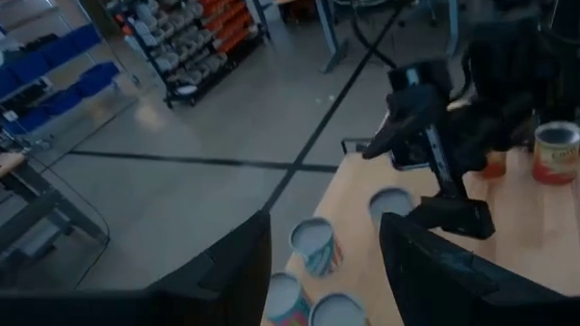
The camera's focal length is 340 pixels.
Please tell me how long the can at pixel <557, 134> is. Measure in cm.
11.8 cm
